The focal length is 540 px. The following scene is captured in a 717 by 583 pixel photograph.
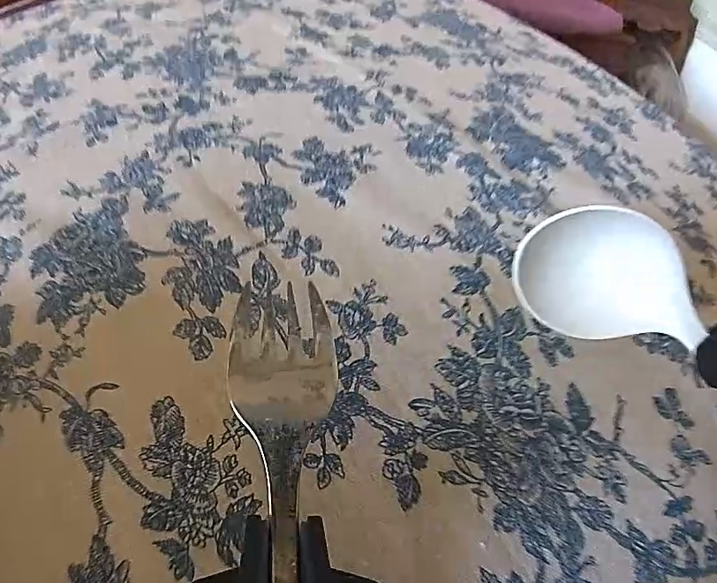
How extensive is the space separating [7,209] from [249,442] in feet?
0.575

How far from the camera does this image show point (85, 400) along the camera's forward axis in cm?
15.8

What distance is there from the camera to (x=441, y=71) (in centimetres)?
35.2

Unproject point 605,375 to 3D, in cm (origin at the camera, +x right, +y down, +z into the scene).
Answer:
(9.4, 2.8, 18.9)

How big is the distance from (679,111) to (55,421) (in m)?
1.869

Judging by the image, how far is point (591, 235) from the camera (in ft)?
0.528

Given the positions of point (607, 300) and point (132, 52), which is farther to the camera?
point (132, 52)

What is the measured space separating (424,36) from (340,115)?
0.165 meters

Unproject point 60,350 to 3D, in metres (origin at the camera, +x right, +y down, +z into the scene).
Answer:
(-0.104, 0.018, 0.170)

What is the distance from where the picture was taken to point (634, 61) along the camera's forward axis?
1.376m

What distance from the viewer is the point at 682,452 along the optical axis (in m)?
0.170

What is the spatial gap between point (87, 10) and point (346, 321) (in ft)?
1.492

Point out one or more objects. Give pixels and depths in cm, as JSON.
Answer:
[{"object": "fork", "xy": [278, 363], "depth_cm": 15.8}, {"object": "desk", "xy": [110, 169], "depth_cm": 24.4}]

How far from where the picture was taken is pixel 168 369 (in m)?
0.170

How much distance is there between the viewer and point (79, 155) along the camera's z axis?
25.2cm

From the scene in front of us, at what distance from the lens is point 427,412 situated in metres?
0.169

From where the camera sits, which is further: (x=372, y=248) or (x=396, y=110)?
(x=396, y=110)

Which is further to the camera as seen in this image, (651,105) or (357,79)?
(651,105)
